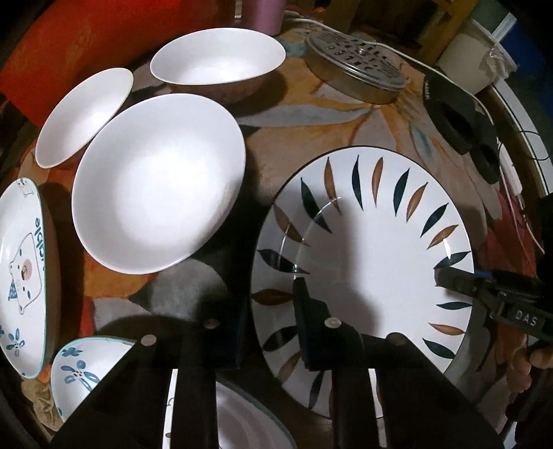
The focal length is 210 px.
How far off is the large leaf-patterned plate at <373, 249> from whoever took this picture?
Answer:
around 14.9 cm
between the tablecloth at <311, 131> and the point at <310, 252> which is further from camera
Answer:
the tablecloth at <311, 131>
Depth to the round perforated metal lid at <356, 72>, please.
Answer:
around 16.3 cm
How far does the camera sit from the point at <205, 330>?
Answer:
around 7.2 cm
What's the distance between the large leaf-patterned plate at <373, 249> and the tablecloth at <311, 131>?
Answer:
around 11.3 cm
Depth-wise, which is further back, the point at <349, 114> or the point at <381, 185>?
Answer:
the point at <349, 114>
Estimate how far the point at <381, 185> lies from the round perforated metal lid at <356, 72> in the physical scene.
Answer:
around 12.8 cm
